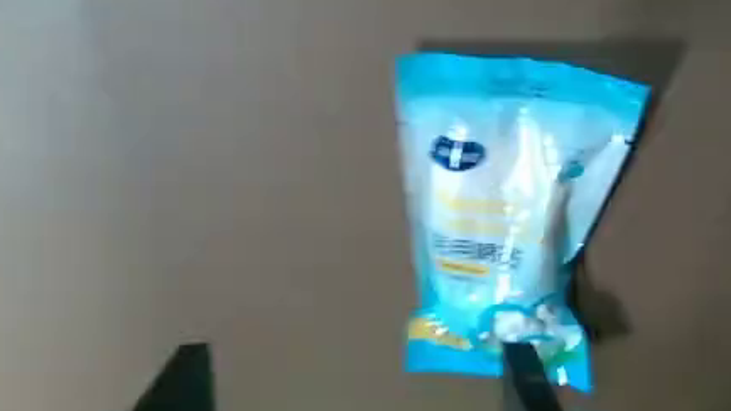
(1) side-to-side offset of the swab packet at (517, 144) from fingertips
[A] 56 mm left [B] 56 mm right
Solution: [B]
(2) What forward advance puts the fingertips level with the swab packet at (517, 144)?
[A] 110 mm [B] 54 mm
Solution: [A]
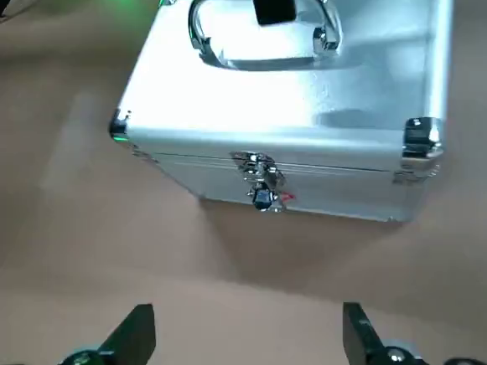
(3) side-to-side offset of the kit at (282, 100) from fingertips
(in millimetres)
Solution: 17 mm right
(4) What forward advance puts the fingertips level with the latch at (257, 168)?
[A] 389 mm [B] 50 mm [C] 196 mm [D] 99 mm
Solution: [D]
